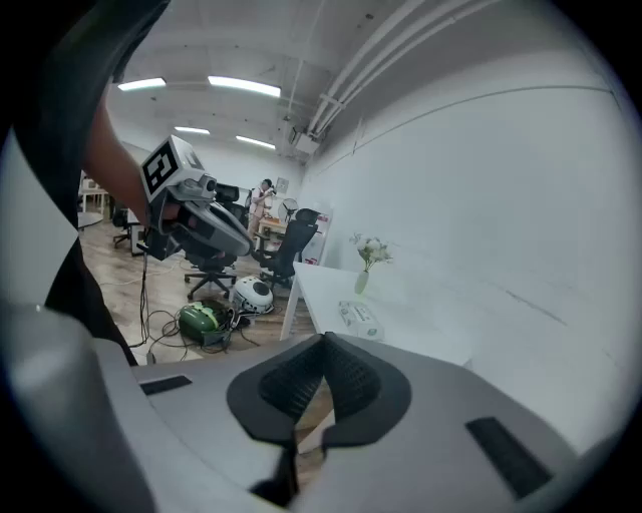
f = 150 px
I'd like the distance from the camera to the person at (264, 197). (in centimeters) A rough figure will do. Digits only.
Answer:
321
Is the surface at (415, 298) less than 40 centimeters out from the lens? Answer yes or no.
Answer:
No.
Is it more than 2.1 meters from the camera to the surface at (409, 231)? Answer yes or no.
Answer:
No.
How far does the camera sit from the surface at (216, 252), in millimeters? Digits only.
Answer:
199
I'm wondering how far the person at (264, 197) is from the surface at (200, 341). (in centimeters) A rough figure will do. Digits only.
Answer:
307
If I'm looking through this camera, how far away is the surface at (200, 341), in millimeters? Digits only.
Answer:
986
